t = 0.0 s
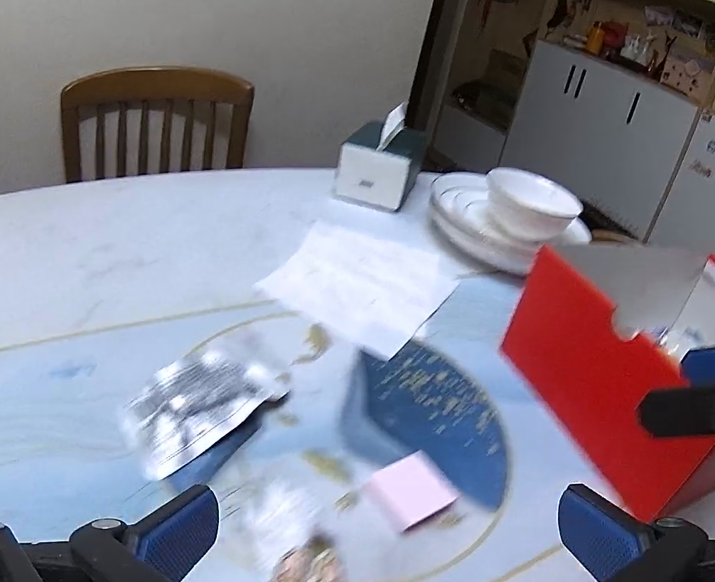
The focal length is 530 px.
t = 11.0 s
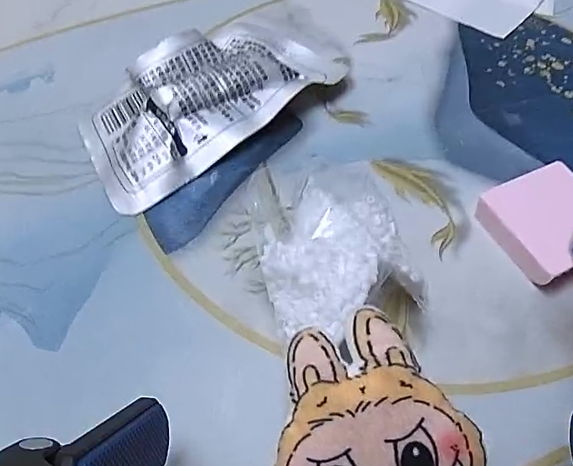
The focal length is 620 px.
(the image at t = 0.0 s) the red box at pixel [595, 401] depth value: 35.5 cm.
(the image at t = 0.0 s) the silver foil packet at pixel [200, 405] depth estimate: 32.4 cm.
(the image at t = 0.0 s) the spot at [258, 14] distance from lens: 115.1 cm.
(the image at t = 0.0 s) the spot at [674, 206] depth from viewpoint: 190.2 cm.
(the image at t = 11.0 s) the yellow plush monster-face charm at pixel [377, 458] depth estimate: 13.8 cm.
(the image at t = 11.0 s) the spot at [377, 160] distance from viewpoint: 24.2 cm.
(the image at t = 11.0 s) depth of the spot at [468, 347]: 18.7 cm.
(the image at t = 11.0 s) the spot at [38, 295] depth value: 20.7 cm.
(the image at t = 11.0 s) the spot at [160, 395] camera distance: 18.2 cm.
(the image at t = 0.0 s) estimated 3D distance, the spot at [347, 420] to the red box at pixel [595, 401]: 18.0 cm.
